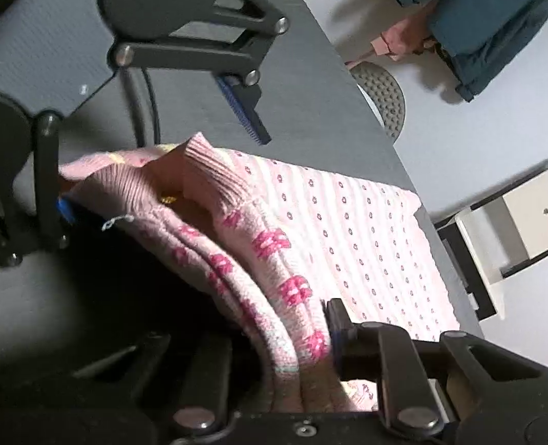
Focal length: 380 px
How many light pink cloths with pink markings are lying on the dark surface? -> One cloth.
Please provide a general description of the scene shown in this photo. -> A light pink cloth with small pink markings lies on a dark grey surface, with part of it bunched up into raised folds. Black mechanical gripper parts are visible at the left and along the bottom of the view. In the background, there are a perforated or woven rounded object, some dark teal fabric and a pale floor.
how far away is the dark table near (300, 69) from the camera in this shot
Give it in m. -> 0.48 m
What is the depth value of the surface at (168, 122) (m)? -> 0.25 m
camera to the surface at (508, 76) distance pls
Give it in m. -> 1.37 m
